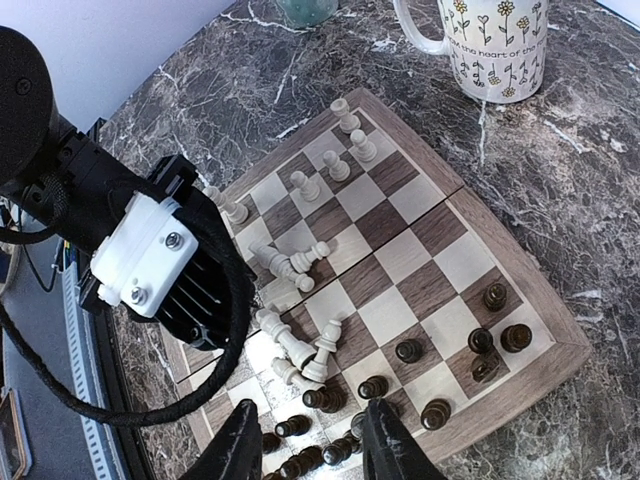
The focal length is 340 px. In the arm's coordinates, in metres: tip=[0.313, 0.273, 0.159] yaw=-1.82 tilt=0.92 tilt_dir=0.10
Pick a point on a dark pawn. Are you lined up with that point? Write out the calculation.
Dark pawn: at (516, 337)
Going straight down, the gripper lands at: (399, 390)
Error right in the picture ~ 0.074 m
Error up in the picture ~ 0.024 m
Picture right, in the arm's axes = (cos(yaw), sin(yaw)) = (cos(-1.82), sin(-1.82)) = (-0.247, -0.969)
Picture up, in the arm's axes = (-sin(yaw), cos(yaw)) = (0.969, -0.247)
Move = error right * picture right + error up * picture up = 0.074 * (-0.247, -0.969) + 0.024 * (0.969, -0.247) = (0.005, -0.078) m
Target = tip + move = (0.313, 0.273) + (0.005, -0.078) = (0.318, 0.195) m
Distance to move = sqrt(0.005**2 + (-0.078)**2) = 0.078 m
Lined up (within 0.02 m)? 0.078 >= 0.02, so no
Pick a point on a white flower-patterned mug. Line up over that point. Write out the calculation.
White flower-patterned mug: at (494, 42)
Going straight down, the gripper lands at: (399, 390)
Error right in the picture ~ 0.112 m
Error up in the picture ~ 0.214 m
Picture right, in the arm's axes = (cos(yaw), sin(yaw)) = (cos(-1.82), sin(-1.82)) = (-0.247, -0.969)
Picture up, in the arm's axes = (-sin(yaw), cos(yaw)) = (0.969, -0.247)
Move = error right * picture right + error up * picture up = 0.112 * (-0.247, -0.969) + 0.214 * (0.969, -0.247) = (0.180, -0.161) m
Target = tip + move = (0.313, 0.273) + (0.180, -0.161) = (0.493, 0.112) m
Distance to move = sqrt(0.180**2 + (-0.161)**2) = 0.241 m
Lined up to begin with (within 0.02 m)? 0.241 >= 0.02, so no
